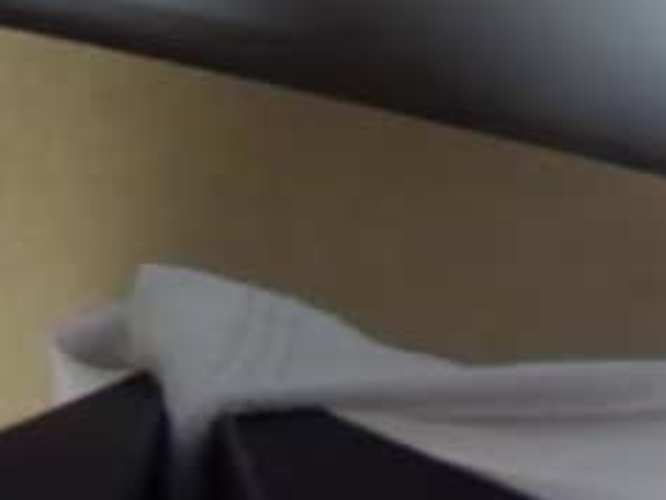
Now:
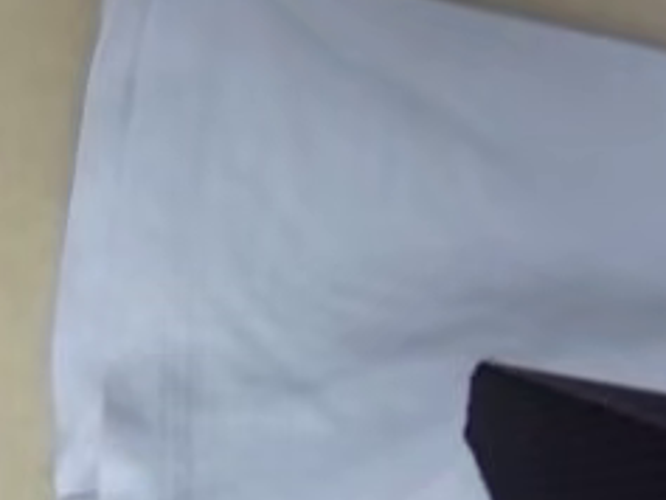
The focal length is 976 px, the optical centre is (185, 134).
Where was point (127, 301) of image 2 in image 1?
out of view
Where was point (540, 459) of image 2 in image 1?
on the gripper
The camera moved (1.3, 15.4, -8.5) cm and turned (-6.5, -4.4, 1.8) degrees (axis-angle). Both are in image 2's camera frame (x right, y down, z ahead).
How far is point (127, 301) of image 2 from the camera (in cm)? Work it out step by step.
In image 1: out of view, so can't triangulate
Depth ≈ 22.1 cm
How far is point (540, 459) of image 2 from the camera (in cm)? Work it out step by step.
In image 1: it moves with the camera, so can't triangulate
Depth ≈ 9.1 cm
